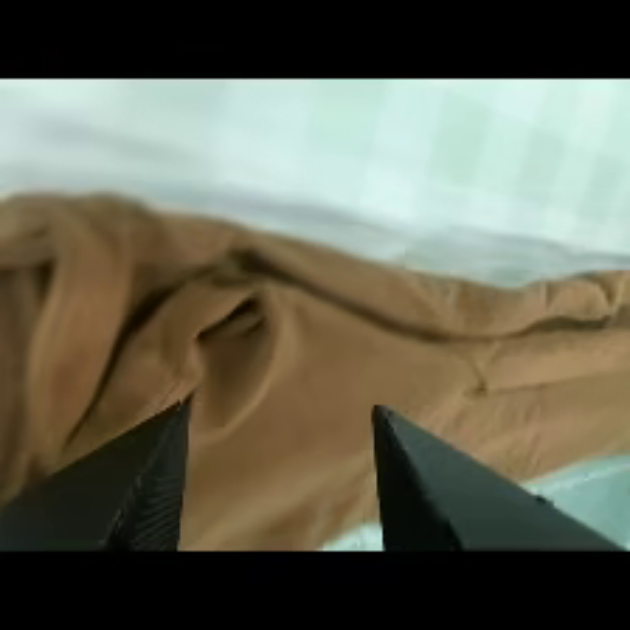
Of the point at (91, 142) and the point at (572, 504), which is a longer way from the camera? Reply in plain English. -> I think the point at (572, 504).
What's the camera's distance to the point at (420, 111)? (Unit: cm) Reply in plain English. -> Its depth is about 32 centimetres.
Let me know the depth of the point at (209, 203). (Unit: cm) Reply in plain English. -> It's 26 centimetres away.
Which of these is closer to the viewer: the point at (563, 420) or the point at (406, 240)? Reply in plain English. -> the point at (406, 240)
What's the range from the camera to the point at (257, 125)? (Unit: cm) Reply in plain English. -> The depth is 26 centimetres.
